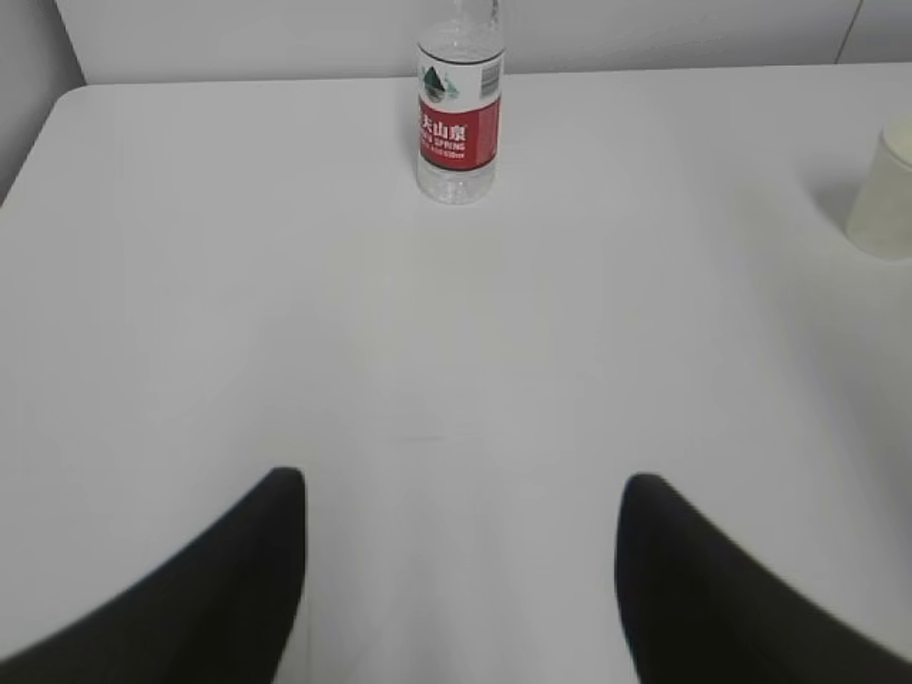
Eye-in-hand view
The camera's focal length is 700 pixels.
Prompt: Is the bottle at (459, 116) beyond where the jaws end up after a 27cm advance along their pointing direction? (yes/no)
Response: Yes

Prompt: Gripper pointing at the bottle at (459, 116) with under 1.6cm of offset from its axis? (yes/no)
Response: No

